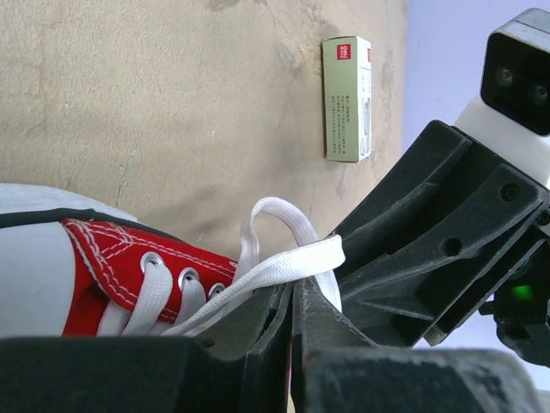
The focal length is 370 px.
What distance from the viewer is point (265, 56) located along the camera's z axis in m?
0.254

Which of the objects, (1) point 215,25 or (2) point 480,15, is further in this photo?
(2) point 480,15

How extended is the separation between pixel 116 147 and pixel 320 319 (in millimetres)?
118

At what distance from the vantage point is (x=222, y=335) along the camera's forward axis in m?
0.079

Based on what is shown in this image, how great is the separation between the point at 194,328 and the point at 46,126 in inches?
3.40

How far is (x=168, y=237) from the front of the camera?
0.140m

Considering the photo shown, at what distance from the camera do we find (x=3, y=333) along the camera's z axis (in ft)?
0.278

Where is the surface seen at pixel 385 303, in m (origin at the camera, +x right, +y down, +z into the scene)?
(0.050, 0.044, 0.162)

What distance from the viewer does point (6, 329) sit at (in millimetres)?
85

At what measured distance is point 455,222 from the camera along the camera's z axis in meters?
0.149

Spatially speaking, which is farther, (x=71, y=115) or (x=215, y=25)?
(x=215, y=25)

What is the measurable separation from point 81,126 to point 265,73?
141mm

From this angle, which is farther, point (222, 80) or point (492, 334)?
point (492, 334)

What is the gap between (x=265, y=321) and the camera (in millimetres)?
87

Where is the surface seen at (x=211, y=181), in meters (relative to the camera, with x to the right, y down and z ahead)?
(-0.035, -0.014, 0.215)

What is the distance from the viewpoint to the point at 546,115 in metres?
0.145

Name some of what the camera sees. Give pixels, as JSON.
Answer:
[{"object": "white laces", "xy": [287, 259]}]

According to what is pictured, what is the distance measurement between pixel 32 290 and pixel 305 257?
0.071 metres
